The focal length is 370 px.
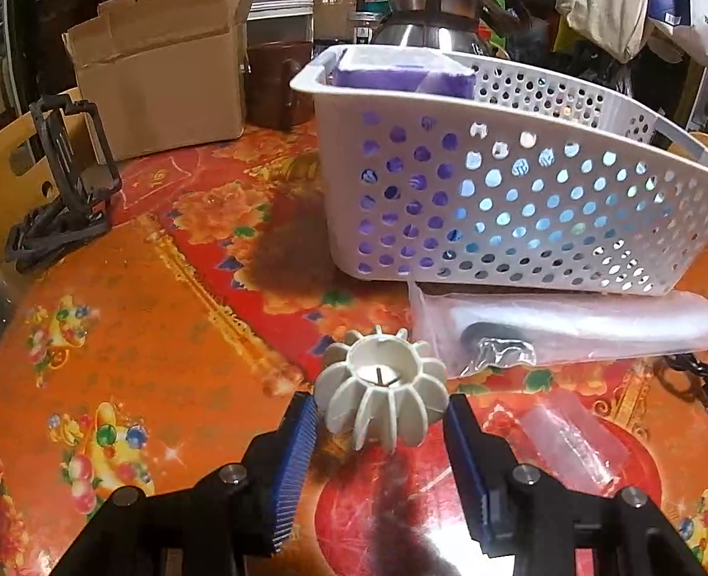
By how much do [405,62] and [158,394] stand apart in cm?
20.8

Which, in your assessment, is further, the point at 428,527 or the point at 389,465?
the point at 389,465

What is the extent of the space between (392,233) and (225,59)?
31.6 centimetres

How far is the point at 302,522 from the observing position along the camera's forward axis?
132 mm

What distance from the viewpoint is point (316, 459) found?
154 millimetres

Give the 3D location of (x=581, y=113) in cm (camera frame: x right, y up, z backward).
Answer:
(22.7, 18.2, -29.7)

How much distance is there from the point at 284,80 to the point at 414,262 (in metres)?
0.331

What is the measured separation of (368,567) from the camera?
11.8 cm

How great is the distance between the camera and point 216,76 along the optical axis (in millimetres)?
352

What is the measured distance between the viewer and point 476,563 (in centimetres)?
11.6

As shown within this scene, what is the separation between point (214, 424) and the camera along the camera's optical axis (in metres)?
0.164

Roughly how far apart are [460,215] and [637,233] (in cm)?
11.4

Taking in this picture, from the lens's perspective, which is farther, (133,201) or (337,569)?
(133,201)

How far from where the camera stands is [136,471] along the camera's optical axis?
141mm

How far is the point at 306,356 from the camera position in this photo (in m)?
0.195

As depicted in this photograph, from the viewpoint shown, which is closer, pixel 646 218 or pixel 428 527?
pixel 428 527

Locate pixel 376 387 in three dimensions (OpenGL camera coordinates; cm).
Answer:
(0.6, -2.8, -10.1)

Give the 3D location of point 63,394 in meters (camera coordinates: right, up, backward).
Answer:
(-0.176, -0.060, -0.166)

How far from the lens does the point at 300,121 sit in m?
0.450

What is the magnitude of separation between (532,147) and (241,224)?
21.8cm

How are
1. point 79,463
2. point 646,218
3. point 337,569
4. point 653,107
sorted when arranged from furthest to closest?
point 653,107 → point 646,218 → point 79,463 → point 337,569

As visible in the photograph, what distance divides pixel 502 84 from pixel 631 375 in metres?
0.276

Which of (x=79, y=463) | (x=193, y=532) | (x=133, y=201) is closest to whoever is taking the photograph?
(x=193, y=532)
